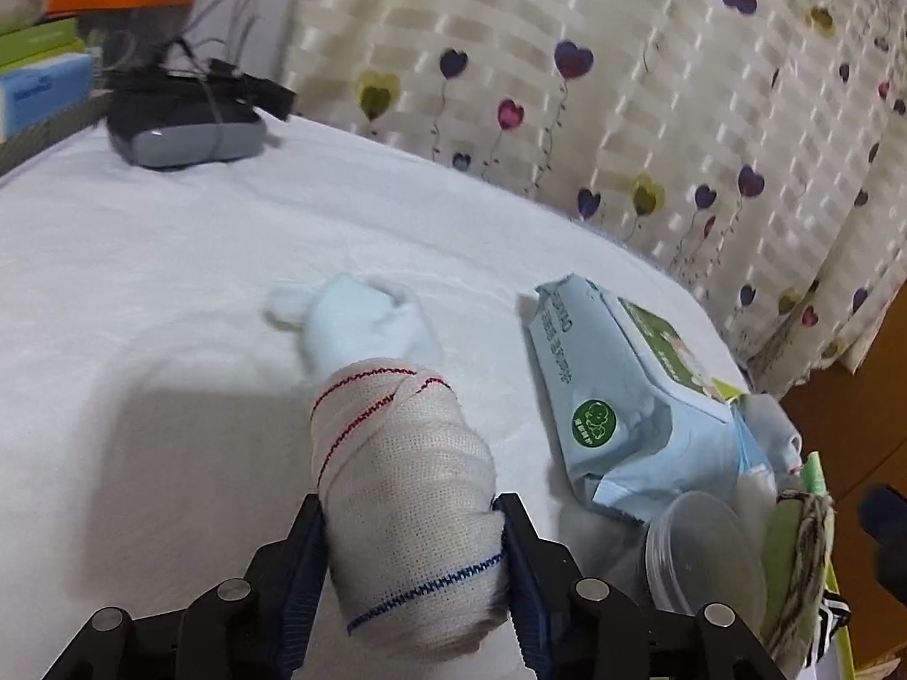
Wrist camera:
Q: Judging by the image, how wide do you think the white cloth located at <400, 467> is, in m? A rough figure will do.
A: 0.04 m
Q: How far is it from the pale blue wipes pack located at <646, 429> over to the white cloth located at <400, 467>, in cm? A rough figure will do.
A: 13 cm
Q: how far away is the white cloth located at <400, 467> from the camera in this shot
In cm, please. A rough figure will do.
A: 10 cm
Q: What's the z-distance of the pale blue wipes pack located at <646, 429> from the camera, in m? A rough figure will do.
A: 0.18 m
